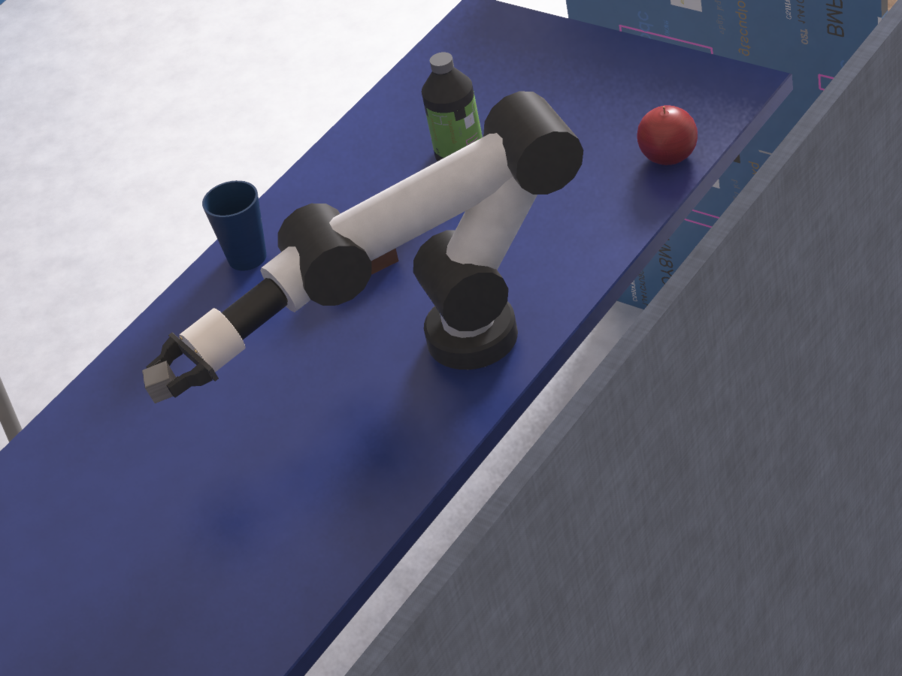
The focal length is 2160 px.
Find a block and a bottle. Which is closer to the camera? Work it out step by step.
Block: at (158, 381), depth ≈ 246.3 cm
Bottle: at (449, 107), depth ≈ 283.0 cm
Compare the depths: 246.3 < 283.0
Closer to the camera: block
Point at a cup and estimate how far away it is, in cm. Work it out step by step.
Location: (237, 223)
Edges: (227, 182), (240, 270)
Span in the image = √((240 - 227)² + (270 - 182)²) = 89 px
True span ≈ 11.5 cm
Depth = focal length · true span / span in the image = 2160 · 11.5 / 89 = 279.1 cm
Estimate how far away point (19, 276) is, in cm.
422.0
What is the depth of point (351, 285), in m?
2.527
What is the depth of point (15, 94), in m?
4.686
